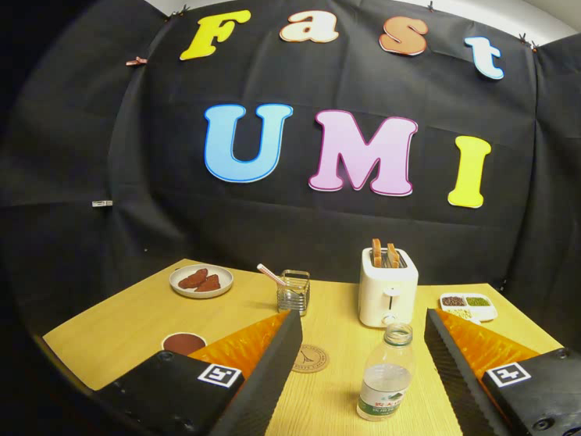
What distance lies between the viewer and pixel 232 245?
88.1 centimetres

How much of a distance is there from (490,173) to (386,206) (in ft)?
1.36

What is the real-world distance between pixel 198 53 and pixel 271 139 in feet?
2.01

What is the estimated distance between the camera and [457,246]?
73.4cm

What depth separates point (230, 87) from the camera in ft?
2.62

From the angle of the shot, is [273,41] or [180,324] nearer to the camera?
[180,324]

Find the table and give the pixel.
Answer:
(331, 427)

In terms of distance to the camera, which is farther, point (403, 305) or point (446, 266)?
point (446, 266)

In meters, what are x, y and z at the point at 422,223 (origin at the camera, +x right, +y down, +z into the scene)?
(0.421, 0.021, 0.742)

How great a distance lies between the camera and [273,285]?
739mm

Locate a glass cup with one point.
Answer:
[294, 292]

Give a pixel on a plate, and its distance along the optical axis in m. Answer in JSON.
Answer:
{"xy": [201, 281], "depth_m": 0.695}

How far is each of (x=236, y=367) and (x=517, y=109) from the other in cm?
117.2

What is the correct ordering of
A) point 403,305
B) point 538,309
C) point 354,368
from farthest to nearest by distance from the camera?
point 538,309 > point 403,305 > point 354,368

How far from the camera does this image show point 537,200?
0.63 meters

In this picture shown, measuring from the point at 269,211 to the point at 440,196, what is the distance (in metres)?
0.56

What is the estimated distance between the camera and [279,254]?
2.764 feet

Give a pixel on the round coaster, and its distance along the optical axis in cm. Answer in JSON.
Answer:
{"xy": [308, 358], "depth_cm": 41.0}

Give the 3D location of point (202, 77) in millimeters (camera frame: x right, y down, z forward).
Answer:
(-395, -598, 817)

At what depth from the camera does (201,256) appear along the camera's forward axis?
93.6 cm

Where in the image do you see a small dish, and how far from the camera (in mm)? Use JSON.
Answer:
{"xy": [468, 304], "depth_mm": 515}

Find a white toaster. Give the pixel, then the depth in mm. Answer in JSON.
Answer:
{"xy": [387, 294], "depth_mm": 461}

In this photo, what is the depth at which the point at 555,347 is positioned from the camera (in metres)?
0.25
